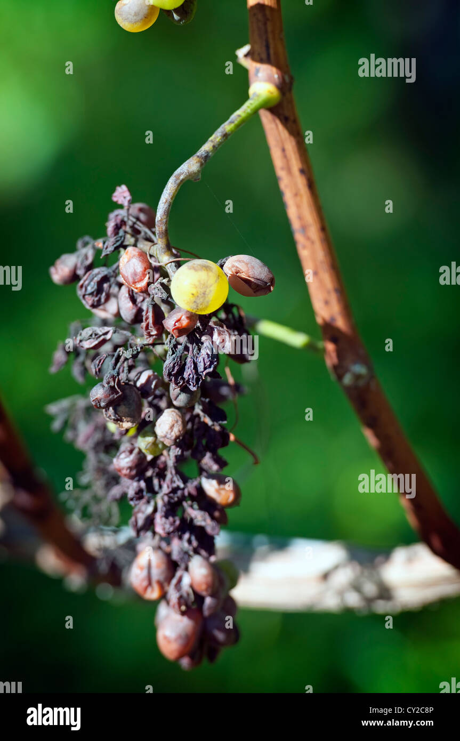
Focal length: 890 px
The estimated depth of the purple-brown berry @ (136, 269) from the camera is 19.8 cm.
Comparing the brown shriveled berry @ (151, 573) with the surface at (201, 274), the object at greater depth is the brown shriveled berry @ (151, 573).
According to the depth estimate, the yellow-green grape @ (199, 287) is 18.5 cm from the camera.
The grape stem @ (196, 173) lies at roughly 19.4 cm from the camera.
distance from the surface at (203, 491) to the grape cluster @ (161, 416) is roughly 2.8 cm
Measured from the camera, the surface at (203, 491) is 22.9 cm away.
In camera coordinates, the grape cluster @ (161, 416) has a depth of 21.3 cm.
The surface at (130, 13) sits 20.5 cm from the camera.
